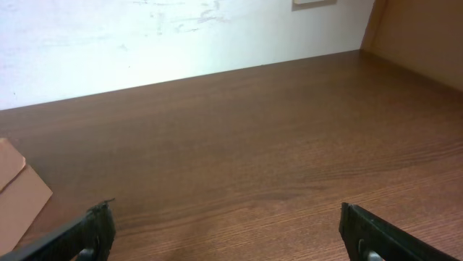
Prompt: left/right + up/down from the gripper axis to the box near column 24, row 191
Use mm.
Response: 248 mm to the left / 114 mm down

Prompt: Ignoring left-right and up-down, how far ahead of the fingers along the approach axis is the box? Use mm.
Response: 151 mm

